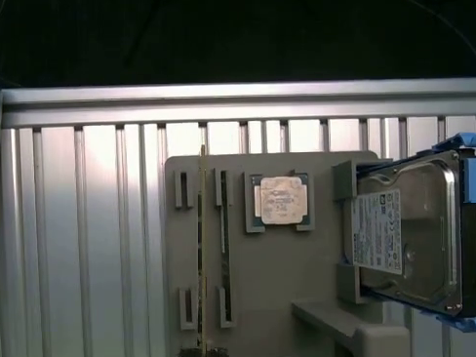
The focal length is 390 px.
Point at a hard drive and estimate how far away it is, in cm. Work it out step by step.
Position in the image: (417, 244)
Endpoints: (415, 156), (419, 307)
Apparent span = √((419 - 415)² + (307 - 156)²) = 151 px
True span ≈ 10.3 cm
Distance from the camera = focal length · true span / apparent span = 390 · 10.3 / 151 = 26.6 cm
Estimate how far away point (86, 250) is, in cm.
36.9
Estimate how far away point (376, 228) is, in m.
0.300
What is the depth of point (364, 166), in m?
0.331
